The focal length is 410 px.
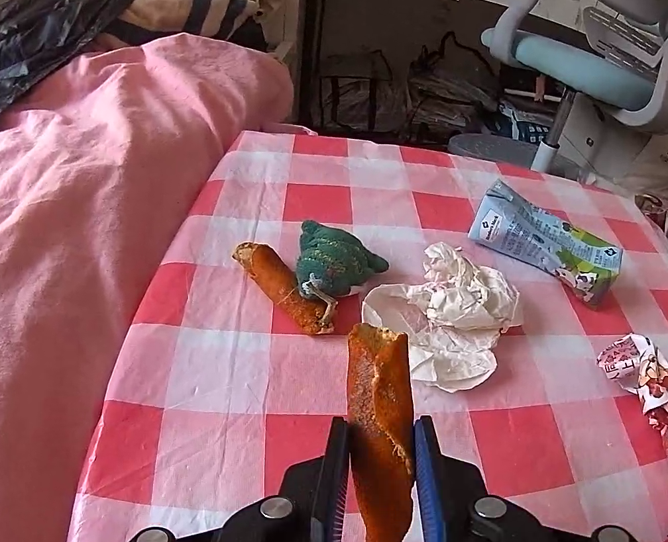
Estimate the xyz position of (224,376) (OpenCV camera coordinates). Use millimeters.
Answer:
(-63, 58, 221)

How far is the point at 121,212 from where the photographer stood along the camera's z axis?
0.917 ft

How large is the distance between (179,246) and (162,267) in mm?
23

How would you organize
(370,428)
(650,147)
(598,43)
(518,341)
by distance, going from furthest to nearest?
(650,147) > (598,43) > (518,341) > (370,428)

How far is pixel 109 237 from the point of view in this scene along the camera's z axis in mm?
265

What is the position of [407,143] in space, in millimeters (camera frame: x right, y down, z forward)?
(260, -479, 1448)

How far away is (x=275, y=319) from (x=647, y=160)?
3.325 feet

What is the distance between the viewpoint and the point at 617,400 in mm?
222

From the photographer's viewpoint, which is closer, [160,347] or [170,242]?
[160,347]

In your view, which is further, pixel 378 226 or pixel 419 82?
pixel 419 82

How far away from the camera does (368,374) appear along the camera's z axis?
0.399 feet

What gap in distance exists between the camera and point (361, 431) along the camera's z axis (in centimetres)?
11.2

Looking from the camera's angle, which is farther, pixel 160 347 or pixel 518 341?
pixel 518 341

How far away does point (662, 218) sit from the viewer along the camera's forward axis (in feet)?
2.611

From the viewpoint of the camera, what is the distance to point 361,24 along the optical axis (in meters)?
1.424

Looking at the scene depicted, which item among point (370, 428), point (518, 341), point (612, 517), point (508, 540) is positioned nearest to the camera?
point (508, 540)

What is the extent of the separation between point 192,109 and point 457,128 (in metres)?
1.188

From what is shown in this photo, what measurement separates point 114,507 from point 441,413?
185mm

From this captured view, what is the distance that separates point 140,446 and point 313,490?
5.71 inches

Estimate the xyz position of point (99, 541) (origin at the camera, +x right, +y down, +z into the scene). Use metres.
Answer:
(-0.120, 0.123, 0.141)

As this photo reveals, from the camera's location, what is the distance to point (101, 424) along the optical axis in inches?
7.34

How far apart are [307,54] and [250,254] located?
1133mm

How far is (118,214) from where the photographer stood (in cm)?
27.8
